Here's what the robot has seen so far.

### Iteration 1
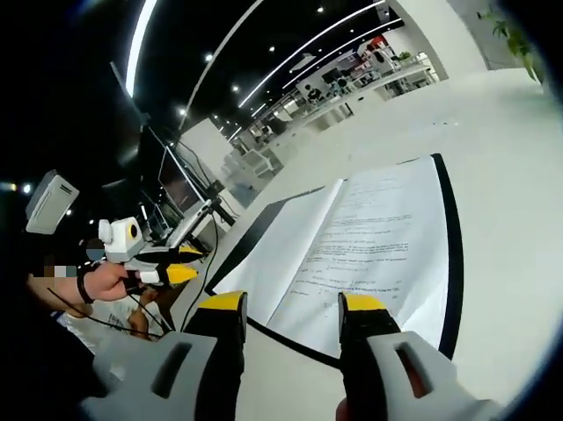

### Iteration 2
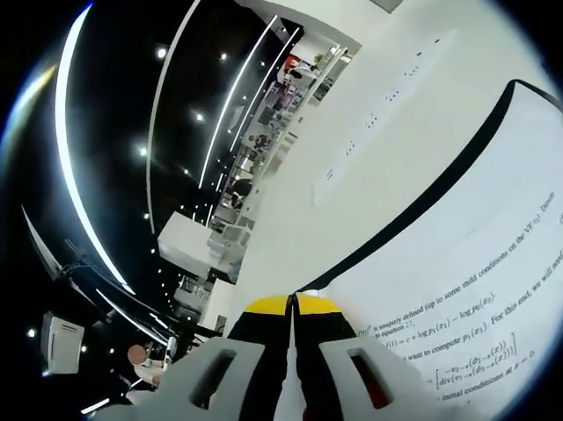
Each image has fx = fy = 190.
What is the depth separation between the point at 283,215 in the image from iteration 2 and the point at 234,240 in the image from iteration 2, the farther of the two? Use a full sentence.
The point at 234,240 in the image from iteration 2 sits deeper in the scene than the point at 283,215 in the image from iteration 2, by 2.91 meters.

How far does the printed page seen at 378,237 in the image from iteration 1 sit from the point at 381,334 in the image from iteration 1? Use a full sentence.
Going straight from the point at 381,334 in the image from iteration 1 to the printed page seen at 378,237 in the image from iteration 1 covers 0.15 meters.

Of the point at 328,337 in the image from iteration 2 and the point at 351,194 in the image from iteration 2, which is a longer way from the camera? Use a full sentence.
Between the point at 351,194 in the image from iteration 2 and the point at 328,337 in the image from iteration 2, the one that lies farther from the camera is the point at 351,194 in the image from iteration 2.

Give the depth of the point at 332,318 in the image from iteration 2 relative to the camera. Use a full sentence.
The point at 332,318 in the image from iteration 2 lies at roughly 0.08 meters from the camera.

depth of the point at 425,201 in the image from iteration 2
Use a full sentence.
The point at 425,201 in the image from iteration 2 appears at a camera distance of 0.07 meters.

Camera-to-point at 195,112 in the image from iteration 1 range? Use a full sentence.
The depth of the point at 195,112 in the image from iteration 1 is 3.81 meters.

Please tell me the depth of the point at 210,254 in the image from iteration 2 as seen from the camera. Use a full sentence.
The point at 210,254 in the image from iteration 2 appears at a camera distance of 3.95 meters.

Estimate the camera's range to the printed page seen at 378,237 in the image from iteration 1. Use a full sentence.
The camera sees the printed page seen at 378,237 in the image from iteration 1 at a depth of 0.20 meters.

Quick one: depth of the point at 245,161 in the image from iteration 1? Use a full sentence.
The camera depth at the point at 245,161 in the image from iteration 1 is 3.50 meters.

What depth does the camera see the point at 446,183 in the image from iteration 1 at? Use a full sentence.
The camera depth at the point at 446,183 in the image from iteration 1 is 0.18 meters.

